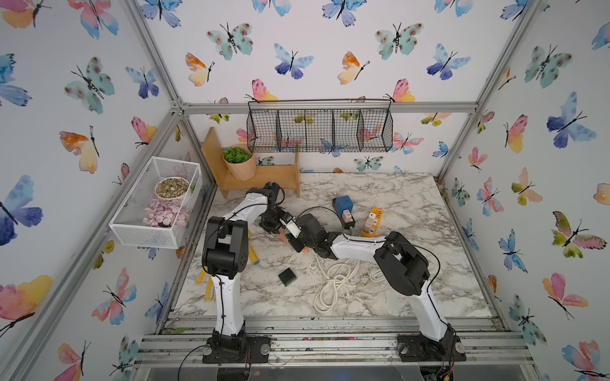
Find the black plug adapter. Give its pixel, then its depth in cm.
(286, 276), 88.4 cm
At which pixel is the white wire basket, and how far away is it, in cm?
(163, 211), 63.2 cm
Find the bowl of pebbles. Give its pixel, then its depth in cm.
(173, 188), 72.5 cm
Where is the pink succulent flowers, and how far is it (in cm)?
(160, 212), 63.1 cm
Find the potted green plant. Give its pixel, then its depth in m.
(240, 159), 1.031 m
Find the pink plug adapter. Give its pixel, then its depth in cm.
(347, 217), 99.0 cm
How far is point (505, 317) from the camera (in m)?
0.855
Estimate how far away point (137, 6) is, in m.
0.710
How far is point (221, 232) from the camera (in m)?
0.599
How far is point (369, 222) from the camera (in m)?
0.970
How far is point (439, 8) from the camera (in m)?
0.736
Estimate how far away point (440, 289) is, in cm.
87.7
